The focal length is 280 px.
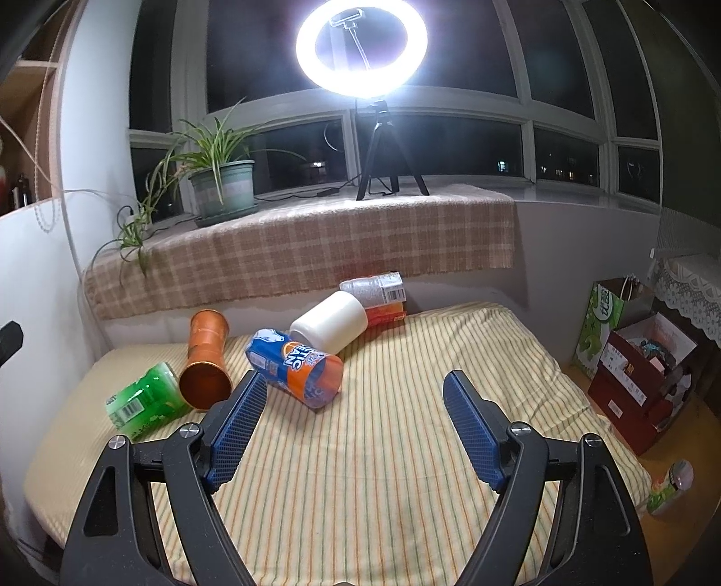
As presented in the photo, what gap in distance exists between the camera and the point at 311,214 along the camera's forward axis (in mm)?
414

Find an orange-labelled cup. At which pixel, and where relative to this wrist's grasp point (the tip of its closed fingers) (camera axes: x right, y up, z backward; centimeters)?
[378, 292], offset (3.1, 4.7, -27.7)

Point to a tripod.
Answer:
[360, 49]

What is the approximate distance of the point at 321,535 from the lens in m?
0.16

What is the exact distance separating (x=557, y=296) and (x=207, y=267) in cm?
72.7

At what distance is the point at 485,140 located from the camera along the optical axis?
3.416ft

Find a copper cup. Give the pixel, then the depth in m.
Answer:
(204, 361), 0.294 m

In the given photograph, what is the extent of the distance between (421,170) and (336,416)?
1106mm

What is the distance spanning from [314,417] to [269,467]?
80 mm

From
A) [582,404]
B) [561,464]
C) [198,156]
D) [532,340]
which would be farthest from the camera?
[198,156]

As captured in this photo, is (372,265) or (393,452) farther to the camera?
(372,265)

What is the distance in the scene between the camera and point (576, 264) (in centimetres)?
48.0

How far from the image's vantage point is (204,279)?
17.37 inches

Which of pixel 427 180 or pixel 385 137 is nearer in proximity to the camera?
pixel 385 137

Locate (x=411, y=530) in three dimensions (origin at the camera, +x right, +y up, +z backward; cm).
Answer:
(4.4, -18.4, -16.2)

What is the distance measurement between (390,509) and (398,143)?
529 millimetres

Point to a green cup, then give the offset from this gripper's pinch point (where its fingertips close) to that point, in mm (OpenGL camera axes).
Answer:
(143,399), offset (-265, -87, -125)

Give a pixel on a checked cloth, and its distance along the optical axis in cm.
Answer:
(316, 243), 42.9 cm

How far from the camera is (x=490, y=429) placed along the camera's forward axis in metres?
0.07

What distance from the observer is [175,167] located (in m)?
0.91

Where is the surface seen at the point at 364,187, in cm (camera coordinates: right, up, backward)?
(1.5, 19.6, -45.9)

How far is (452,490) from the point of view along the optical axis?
18.9cm

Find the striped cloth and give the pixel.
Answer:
(383,473)
